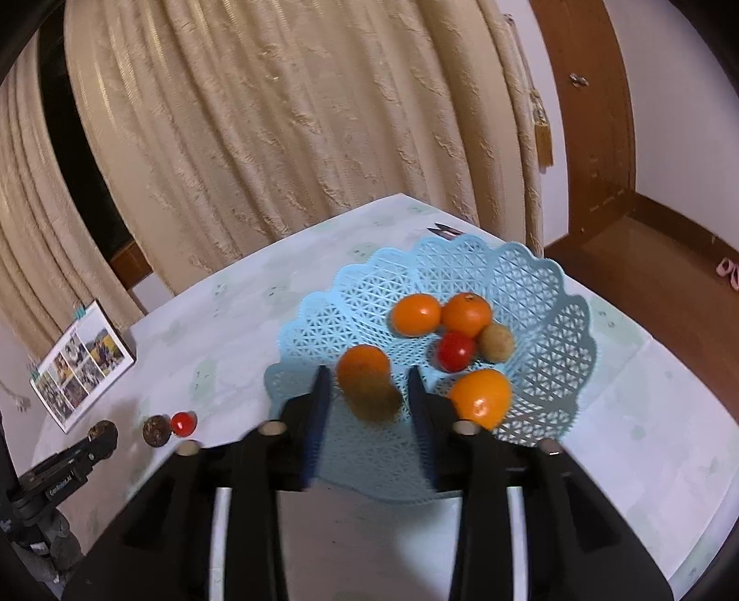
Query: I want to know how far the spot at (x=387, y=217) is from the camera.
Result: Roughly 453 millimeters.
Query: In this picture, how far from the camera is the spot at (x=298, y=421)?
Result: Roughly 81 millimeters.
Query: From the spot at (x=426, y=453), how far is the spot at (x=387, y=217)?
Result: Roughly 420 millimeters.
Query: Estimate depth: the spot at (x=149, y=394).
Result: Roughly 294 millimeters.
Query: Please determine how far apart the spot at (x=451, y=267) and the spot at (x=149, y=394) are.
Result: Roughly 412 millimeters.
